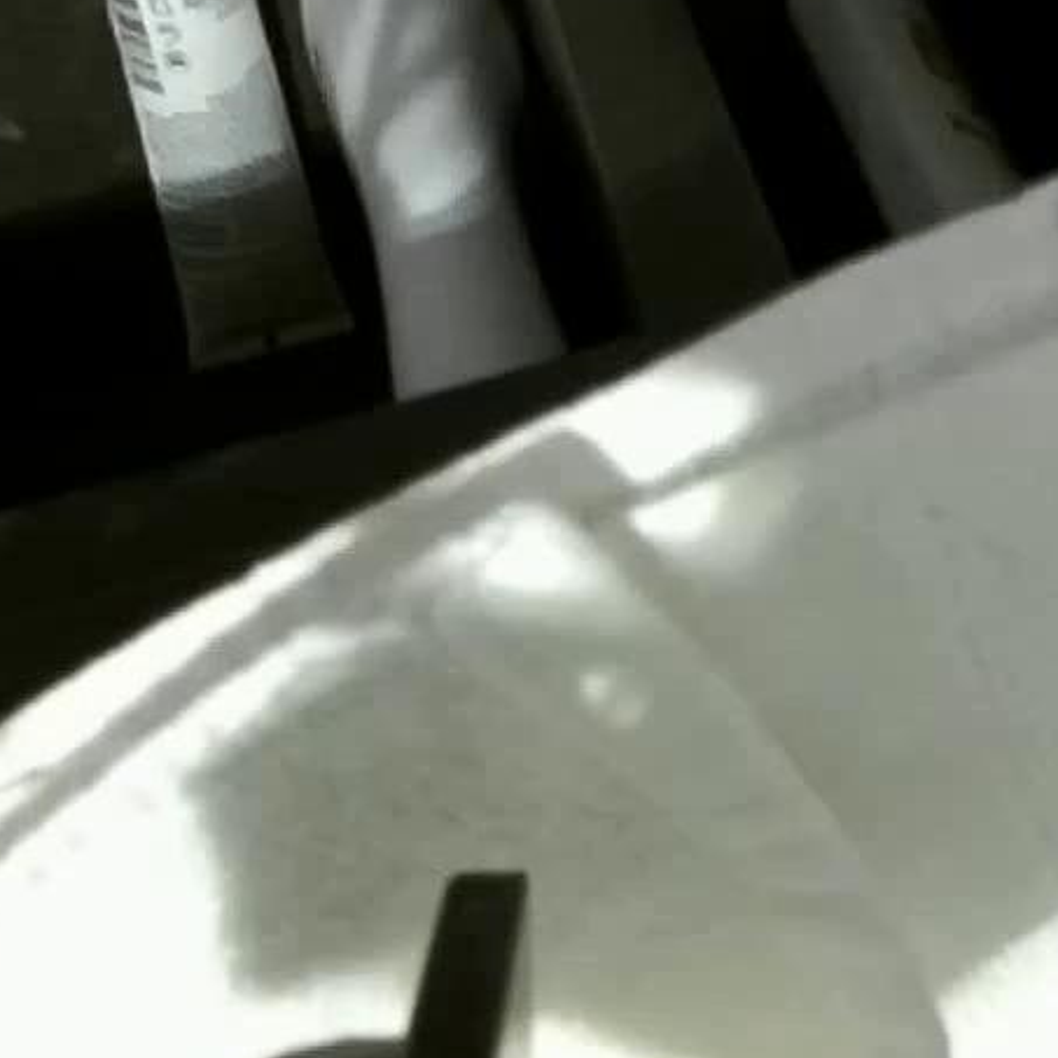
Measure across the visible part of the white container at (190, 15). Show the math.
Actual size ≈ 3.5 cm
Edge pixels: (143, 149), (286, 115)
Size in pixels = √((286 - 143)² + (149 - 115)²) = 147 px
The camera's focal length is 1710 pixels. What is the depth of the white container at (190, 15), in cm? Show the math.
Depth = focal length · actual size / size in pixels = 1710 · 3.5 / 147 = 40.7 cm
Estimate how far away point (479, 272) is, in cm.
30.7
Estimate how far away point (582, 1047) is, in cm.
17.6
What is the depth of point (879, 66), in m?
0.404
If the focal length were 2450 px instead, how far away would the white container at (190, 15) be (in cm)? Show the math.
Depth = focal length · actual size / size in pixels = 2450 · 3.5 / 147 = 58.3 cm
